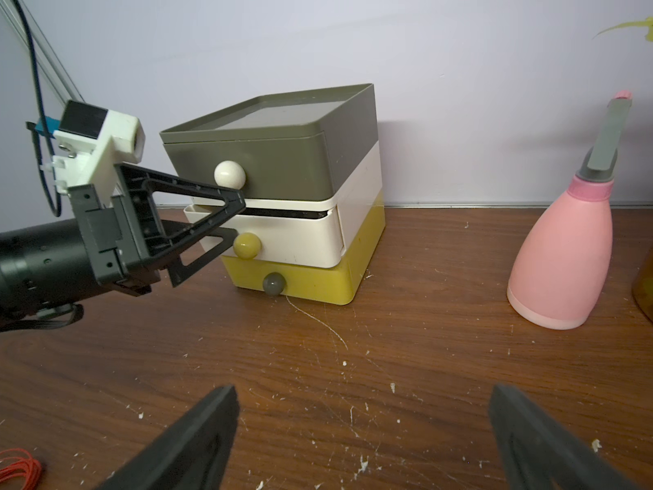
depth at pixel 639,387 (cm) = 21.8
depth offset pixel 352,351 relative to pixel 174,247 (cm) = 10.6
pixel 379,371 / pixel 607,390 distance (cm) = 20.8
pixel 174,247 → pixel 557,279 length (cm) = 34.2
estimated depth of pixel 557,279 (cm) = 25.0
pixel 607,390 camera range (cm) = 22.3
